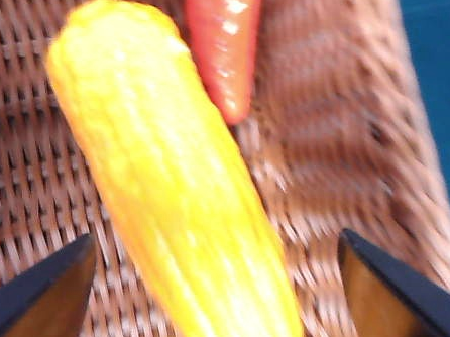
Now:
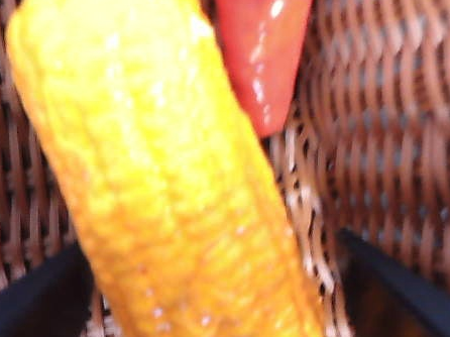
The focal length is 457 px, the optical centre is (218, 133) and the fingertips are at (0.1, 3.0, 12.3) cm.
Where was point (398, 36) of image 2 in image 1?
[316, 44]
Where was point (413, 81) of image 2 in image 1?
[329, 74]
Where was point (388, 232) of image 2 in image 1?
[327, 187]
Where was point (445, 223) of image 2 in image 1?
[361, 174]
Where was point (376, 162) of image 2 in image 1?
[314, 137]
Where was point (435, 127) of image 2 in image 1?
[347, 106]
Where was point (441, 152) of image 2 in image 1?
[353, 123]
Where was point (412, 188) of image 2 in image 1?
[337, 151]
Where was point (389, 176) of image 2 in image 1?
[323, 145]
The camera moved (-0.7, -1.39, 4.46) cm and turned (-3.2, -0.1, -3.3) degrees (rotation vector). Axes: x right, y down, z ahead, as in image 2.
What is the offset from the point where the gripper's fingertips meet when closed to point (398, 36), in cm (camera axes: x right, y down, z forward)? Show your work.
Same point in image 1: (316, 44)
Lens distortion: small
With the camera's turn undone = (316, 44) rotated by (3.2, 0.1, 3.3) degrees = (324, 23)
Parallax in x = 324 - 398 = -74 px
Pixels from centre = 324 - 218 = 106 px
Depth = (focal length * move right - pixels from centre * move ahead) / parallax = (457 * (-0.7) - 106 * 4.46) / (-74) = (-319.9 - 472.76) / (-74) = -792.66 / (-74) = 10.7 cm
Right of the camera = (x - centre x) * depth / focal length = (398 - 218) * 10.7 / 457 = 4.2 cm
Down from the camera = (y - centre y) * depth / focal length = (36 - 133) * 10.7 / 457 = -2.3 cm
From the fingertips = (right, down, depth) - fingertips = (4.2, -2.3, 10.7) - (0.1, 3.0, 12.3) = (4.1, -5.3, -1.6) cm
Would closing now pinch that exact spot? no
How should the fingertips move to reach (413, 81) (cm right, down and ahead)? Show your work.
Same point in image 1: (329, 74)
Lens distortion: small
With the camera's turn undone = (329, 74) rotated by (3.2, 0.1, 3.3) degrees = (335, 54)
Parallax in x = 335 - 413 = -78 px
Pixels from centre = 335 - 218 = 117 px
Depth = (focal length * move right - pixels from centre * move ahead) / parallax = (457 * (-0.7) - 117 * 4.46) / (-78) = (-319.9 - 521.82) / (-78) = -841.72 / (-78) = 10.8 cm
Right of the camera = (x - centre x) * depth / focal length = (413 - 218) * 10.8 / 457 = 4.6 cm
Down from the camera = (y - centre y) * depth / focal length = (81 - 133) * 10.8 / 457 = -1.2 cm
From the fingertips = (right, down, depth) - fingertips = (4.6, -1.2, 10.8) - (0.1, 3.0, 12.3) = (4.5, -4.2, -1.5) cm
Would closing now pinch that exact spot? no
